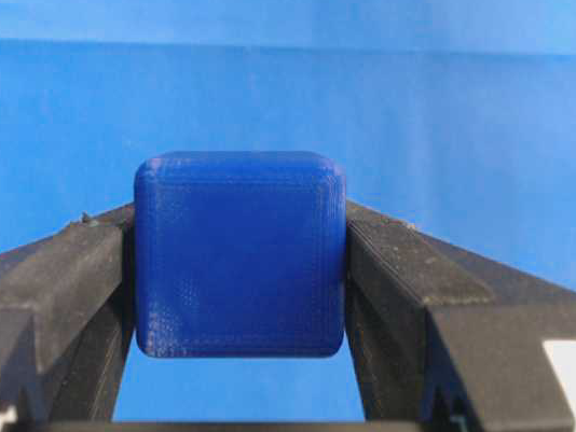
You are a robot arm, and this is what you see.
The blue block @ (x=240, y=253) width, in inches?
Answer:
1.6
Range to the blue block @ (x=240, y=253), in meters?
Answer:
0.132
